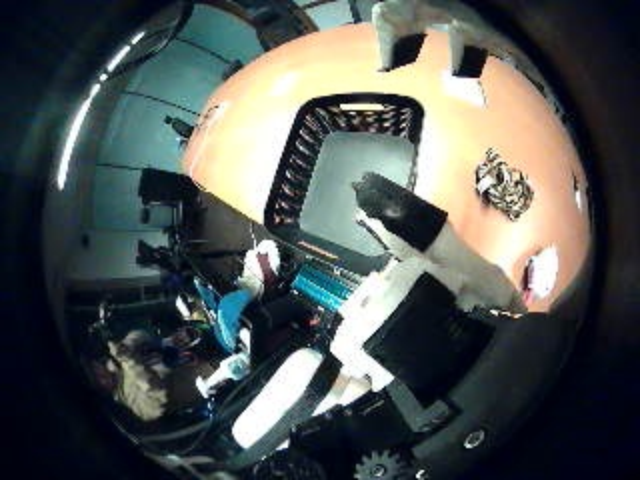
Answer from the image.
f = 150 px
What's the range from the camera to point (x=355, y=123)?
~34.5 cm.
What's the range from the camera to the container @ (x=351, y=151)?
~38.7 cm.
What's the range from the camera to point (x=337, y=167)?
~40.8 cm.
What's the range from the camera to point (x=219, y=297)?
~58.8 cm.
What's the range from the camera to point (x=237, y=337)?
~46.3 cm.
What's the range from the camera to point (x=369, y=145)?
~36.1 cm.
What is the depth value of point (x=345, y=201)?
~39.7 cm.
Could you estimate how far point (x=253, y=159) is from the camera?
~61.4 cm.
